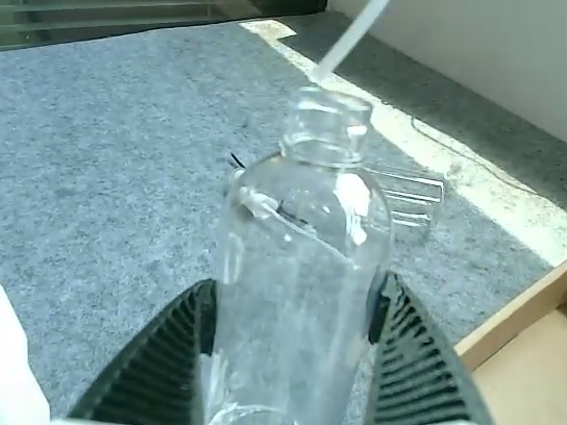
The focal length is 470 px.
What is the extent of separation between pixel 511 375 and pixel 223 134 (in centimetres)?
30.1

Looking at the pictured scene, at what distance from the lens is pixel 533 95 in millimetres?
480

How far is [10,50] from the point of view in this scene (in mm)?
565

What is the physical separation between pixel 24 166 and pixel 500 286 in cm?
36.8

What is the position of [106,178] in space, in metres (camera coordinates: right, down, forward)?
(-0.138, -0.027, 0.378)

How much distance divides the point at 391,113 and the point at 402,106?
0.070 ft

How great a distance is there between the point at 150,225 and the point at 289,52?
1.125ft

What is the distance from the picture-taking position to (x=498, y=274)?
320mm

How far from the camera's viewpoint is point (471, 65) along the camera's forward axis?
533 mm

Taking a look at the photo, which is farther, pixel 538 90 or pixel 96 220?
pixel 538 90

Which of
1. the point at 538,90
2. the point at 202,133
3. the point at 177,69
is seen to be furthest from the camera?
the point at 177,69

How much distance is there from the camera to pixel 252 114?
1.534ft

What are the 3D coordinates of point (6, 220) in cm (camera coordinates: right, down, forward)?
(-19.0, 0.5, 33.7)

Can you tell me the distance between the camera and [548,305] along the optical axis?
11.11 inches

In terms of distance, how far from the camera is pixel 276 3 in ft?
2.304

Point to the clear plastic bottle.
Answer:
(304, 221)

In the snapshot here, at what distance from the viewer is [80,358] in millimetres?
260

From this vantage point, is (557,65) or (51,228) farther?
(557,65)
